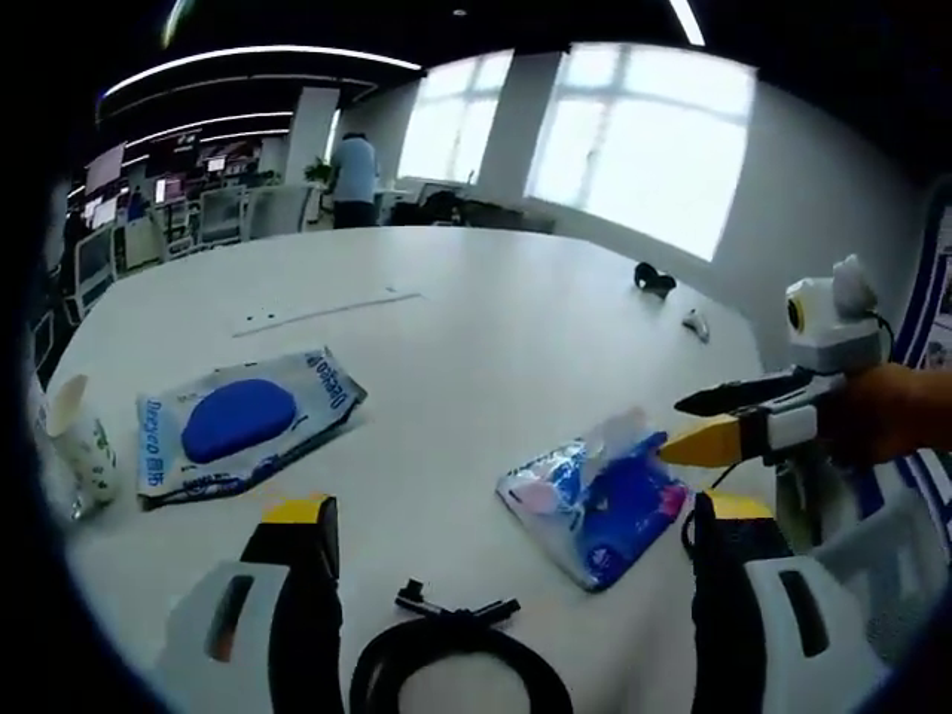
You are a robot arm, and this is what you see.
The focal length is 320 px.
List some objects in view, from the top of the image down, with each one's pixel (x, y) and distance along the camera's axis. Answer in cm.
green potted plant: [317, 171]; 244.4 cm
office chair: [272, 210]; 115.1 cm
wet wipes pack: [595, 502]; 19.8 cm

